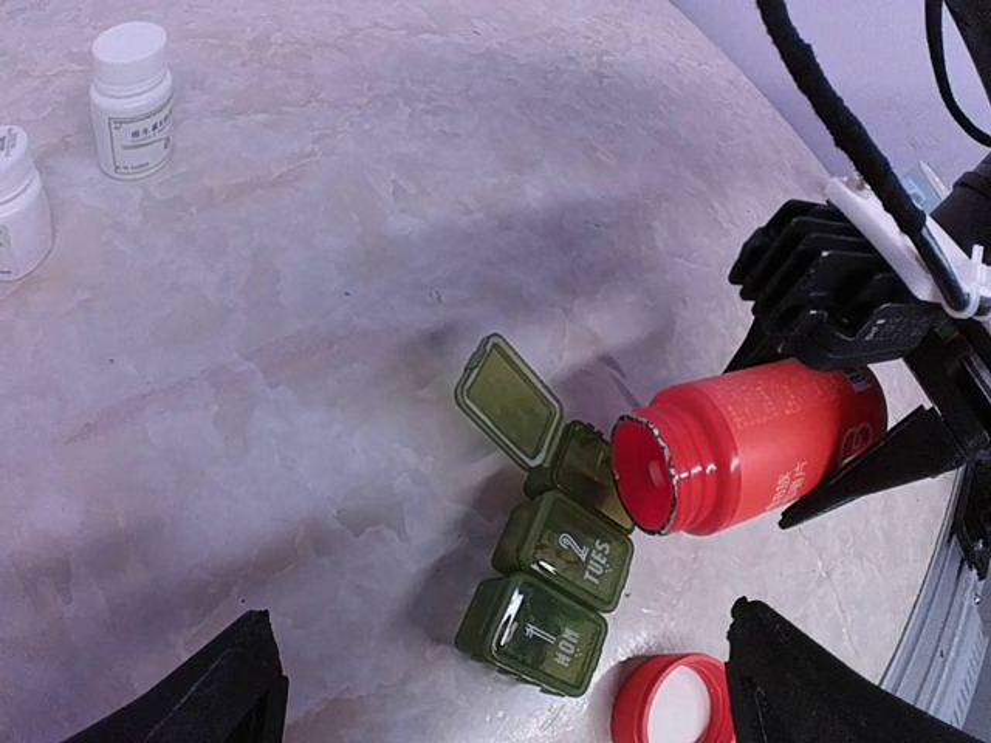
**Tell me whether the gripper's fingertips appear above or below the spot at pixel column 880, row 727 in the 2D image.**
above

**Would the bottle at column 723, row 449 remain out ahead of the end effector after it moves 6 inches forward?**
no

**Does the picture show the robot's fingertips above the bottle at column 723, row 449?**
no

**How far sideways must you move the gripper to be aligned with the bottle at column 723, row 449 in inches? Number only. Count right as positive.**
+2.6

